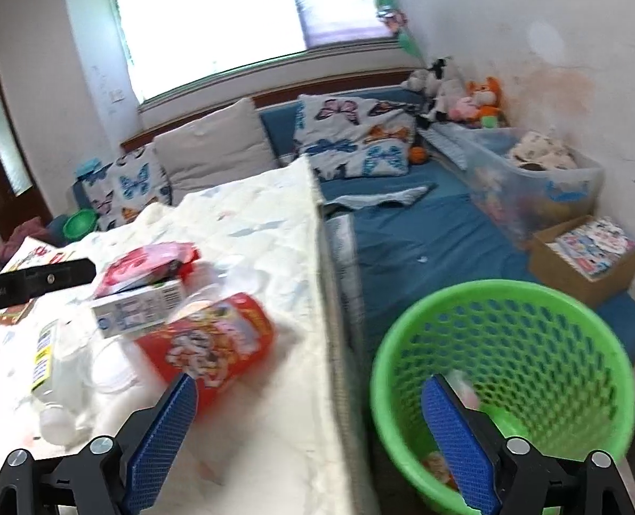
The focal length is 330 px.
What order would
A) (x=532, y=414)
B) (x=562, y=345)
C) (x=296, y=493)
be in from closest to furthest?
(x=296, y=493) < (x=562, y=345) < (x=532, y=414)

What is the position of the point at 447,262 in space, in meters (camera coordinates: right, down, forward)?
(0.341, 0.008, 0.817)

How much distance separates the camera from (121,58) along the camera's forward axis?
1.854 metres

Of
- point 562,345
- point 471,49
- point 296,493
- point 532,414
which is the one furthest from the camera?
point 471,49

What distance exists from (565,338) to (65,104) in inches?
100.78

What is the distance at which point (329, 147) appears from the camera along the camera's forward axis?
4.985 feet

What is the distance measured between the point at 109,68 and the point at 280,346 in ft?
8.225

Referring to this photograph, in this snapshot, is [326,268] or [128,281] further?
[326,268]

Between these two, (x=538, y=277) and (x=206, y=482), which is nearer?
(x=206, y=482)

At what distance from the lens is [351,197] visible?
1.244 metres

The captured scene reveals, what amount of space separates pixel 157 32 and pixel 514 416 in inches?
115.80

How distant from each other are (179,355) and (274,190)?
1.392 feet

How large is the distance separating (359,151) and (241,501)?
57.74 inches

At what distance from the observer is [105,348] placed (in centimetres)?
33.1

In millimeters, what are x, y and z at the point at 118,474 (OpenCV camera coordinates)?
(-50, 53, 57)

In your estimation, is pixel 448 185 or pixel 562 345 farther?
pixel 448 185

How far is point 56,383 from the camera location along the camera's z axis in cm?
23.6

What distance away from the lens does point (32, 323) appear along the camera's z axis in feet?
1.426

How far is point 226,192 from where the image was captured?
63.8 centimetres

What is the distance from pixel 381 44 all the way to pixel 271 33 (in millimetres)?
798

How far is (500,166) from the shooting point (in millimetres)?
768

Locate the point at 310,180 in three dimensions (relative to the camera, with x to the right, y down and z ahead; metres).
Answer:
(-0.013, -0.135, 0.568)

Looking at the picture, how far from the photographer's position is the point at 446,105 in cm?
132.0
